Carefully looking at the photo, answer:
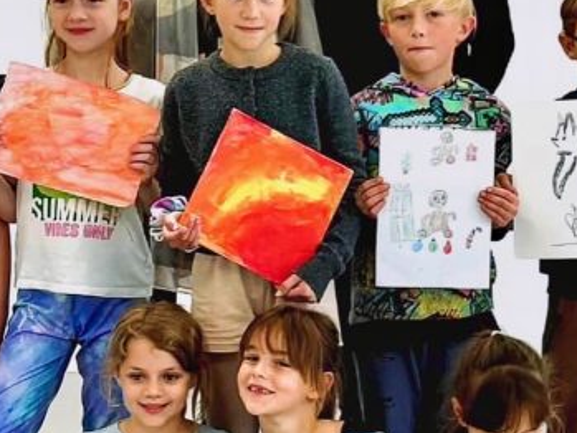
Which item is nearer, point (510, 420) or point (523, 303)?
point (510, 420)

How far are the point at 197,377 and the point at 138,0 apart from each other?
80cm

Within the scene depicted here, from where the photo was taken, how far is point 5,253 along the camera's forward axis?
2660 millimetres

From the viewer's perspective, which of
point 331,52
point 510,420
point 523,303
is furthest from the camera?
point 523,303

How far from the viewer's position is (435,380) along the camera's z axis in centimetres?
253

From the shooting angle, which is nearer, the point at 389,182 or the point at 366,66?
the point at 389,182

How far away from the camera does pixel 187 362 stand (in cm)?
235

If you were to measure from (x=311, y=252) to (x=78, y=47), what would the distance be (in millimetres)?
552

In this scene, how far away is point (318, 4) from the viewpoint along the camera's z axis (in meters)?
3.34

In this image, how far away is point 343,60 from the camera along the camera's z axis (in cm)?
351

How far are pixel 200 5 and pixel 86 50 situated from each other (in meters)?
0.33

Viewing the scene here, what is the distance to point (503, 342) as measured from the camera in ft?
7.59

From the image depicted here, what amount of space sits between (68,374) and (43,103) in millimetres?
2794

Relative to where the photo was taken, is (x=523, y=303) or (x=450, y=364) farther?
(x=523, y=303)

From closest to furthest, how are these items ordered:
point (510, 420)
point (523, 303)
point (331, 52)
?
point (510, 420)
point (331, 52)
point (523, 303)

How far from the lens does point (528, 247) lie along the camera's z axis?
2.58 metres

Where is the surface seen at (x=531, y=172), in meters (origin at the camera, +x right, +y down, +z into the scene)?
(0.43, -0.08, 2.56)

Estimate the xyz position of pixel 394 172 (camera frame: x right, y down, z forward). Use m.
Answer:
(0.18, -0.08, 2.48)

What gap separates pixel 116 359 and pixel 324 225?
16.1 inches

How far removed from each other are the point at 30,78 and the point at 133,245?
34cm

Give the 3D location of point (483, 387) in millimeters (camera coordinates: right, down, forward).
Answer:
(302, 265, 2234)

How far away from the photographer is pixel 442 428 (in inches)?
99.0

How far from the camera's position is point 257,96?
243 centimetres
